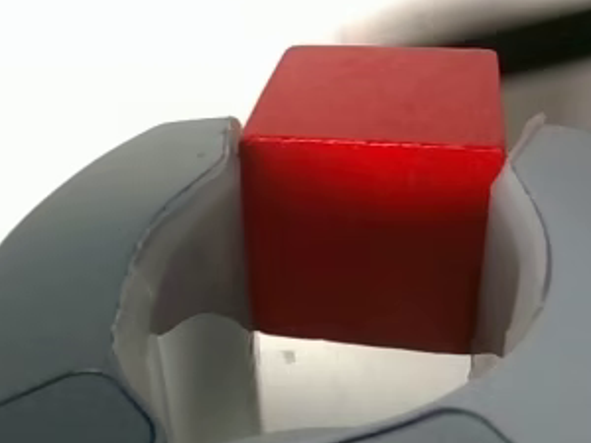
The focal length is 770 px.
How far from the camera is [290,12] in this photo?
22.7 cm

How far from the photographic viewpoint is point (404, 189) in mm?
108

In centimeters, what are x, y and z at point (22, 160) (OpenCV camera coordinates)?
(-10.1, -2.3, 27.6)

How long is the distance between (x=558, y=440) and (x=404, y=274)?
5.3 cm

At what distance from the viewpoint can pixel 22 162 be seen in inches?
10.89

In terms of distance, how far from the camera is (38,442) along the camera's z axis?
0.223 feet

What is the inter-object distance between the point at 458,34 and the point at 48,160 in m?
0.149

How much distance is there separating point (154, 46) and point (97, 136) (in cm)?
4.3

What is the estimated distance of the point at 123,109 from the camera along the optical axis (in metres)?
0.256

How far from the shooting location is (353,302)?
0.389ft

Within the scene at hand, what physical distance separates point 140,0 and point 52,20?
0.033 m

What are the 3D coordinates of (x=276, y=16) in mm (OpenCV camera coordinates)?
(-6, -61, 228)

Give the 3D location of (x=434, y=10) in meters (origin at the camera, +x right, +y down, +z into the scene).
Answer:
(0.039, -0.060, 0.219)

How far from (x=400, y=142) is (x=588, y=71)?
137mm

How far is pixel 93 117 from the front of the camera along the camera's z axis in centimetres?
26.0

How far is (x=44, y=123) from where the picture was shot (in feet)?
0.870

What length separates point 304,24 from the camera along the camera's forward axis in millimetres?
229
